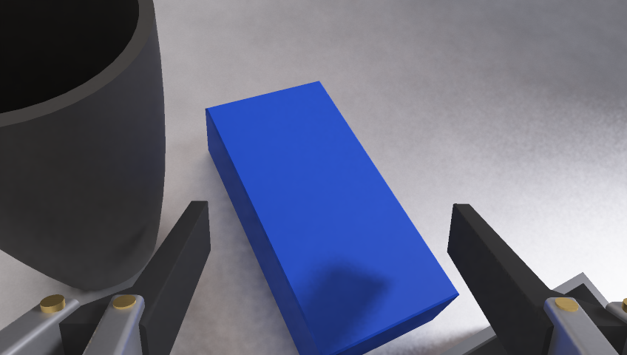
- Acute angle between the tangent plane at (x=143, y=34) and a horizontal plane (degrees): 0°
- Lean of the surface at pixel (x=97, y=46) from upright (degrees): 5°
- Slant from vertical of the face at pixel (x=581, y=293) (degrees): 0°
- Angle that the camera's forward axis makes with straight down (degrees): 36°
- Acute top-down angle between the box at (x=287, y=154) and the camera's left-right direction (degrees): 64°
